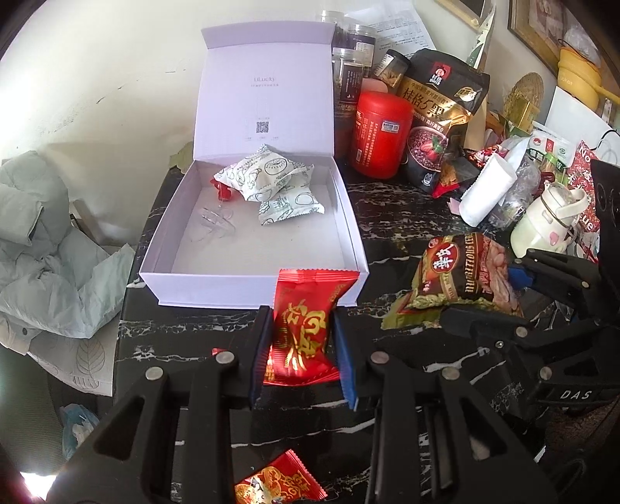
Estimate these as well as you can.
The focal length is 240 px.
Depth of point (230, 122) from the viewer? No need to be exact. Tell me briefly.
That's 0.33 m.
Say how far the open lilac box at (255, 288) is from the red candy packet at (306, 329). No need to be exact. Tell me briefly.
That's roughly 0.12 m.
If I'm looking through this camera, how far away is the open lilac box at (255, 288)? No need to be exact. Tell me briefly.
Estimated at 0.21 m.
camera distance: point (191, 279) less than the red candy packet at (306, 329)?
no
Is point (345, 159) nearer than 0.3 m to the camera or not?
no
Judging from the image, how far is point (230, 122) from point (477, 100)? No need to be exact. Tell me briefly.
approx 0.41 m
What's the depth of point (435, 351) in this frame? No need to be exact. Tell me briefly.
Somewhere near 0.22 m.
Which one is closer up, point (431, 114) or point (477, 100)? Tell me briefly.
Point (477, 100) is nearer.
